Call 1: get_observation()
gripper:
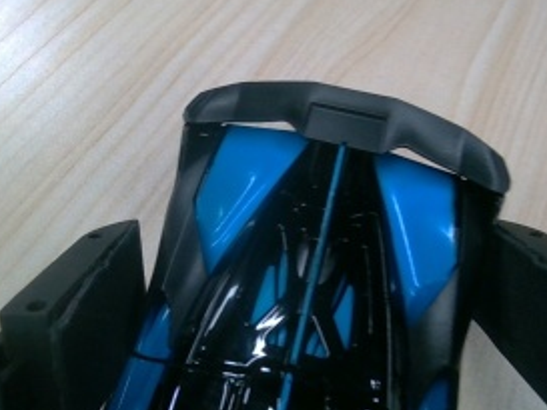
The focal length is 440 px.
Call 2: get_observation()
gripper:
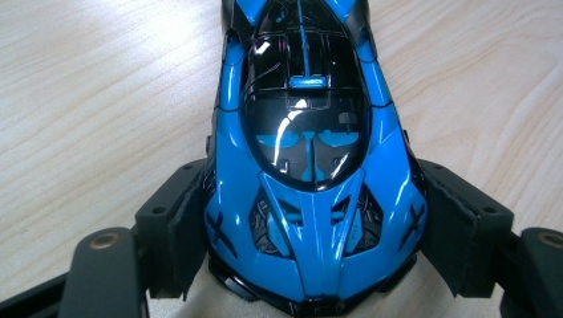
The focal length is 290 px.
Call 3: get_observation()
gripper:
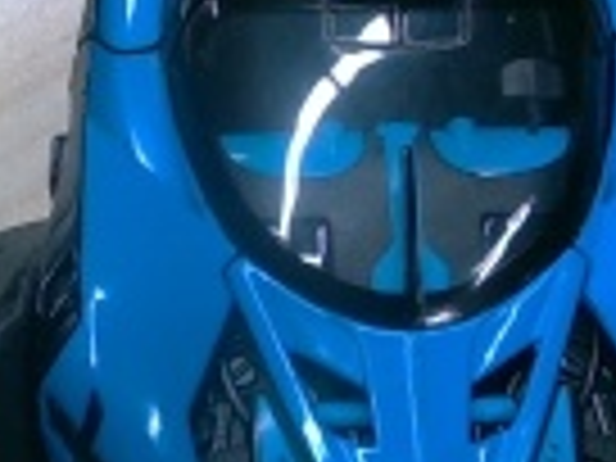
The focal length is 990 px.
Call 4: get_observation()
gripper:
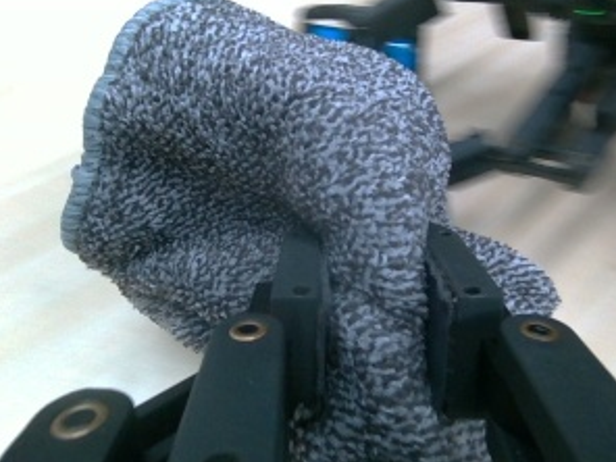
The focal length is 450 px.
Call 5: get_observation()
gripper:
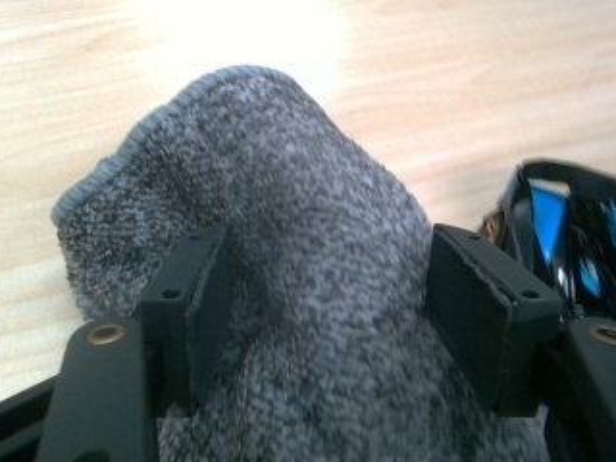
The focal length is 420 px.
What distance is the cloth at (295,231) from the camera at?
The camera is 101 mm from the cloth at (295,231).
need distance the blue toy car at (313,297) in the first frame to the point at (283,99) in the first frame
My estimate is 37 mm.
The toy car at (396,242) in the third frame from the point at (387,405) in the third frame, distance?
Around 13 mm.
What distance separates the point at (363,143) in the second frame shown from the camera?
Maybe 80 mm.
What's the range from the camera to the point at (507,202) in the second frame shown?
It's 110 mm away.
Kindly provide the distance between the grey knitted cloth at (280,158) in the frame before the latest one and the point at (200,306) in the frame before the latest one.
About 38 mm, straight-line.
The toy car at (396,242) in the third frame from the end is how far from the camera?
It's roughly 78 mm from the lens.
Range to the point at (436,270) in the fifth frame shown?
Roughly 97 mm.
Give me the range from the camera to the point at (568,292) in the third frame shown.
77 mm from the camera.
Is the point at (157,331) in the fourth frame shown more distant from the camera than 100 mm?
yes
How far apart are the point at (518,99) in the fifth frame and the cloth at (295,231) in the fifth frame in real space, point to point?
189 mm
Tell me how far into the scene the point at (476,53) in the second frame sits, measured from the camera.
The point at (476,53) in the second frame sits about 152 mm away.
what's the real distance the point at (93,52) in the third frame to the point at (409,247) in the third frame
Around 34 mm.
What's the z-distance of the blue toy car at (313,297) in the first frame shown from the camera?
Close to 75 mm.
